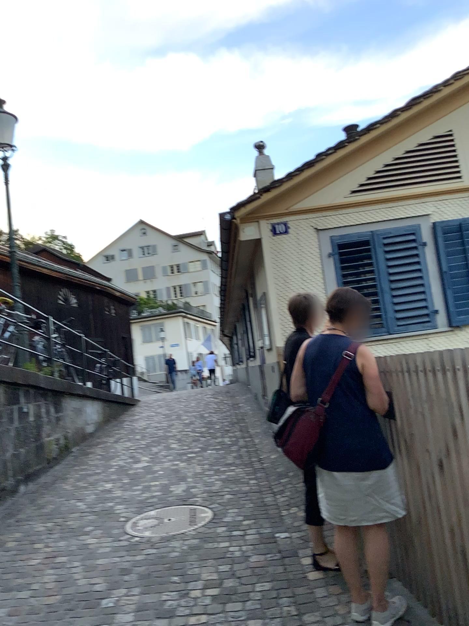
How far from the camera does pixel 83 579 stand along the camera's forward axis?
10.7ft

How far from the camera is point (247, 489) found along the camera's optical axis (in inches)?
192

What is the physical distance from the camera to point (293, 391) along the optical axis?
2.68 m

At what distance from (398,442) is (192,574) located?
1608 mm

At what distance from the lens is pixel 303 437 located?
2.49 metres

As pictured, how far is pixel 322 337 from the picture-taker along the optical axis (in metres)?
2.64

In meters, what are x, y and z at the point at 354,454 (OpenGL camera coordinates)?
(0.57, -0.70, -2.47)

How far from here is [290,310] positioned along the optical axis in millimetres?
3129

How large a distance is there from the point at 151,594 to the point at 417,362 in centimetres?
204

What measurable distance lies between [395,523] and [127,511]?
2.64 meters

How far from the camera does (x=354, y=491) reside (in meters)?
2.45

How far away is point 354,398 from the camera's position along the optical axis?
250 centimetres

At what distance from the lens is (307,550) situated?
336 centimetres

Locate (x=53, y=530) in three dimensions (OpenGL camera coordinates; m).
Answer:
(-1.43, -1.79, -4.14)

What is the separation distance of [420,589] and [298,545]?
117cm

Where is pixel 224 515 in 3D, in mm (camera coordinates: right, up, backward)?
(-70, -1690, -4191)
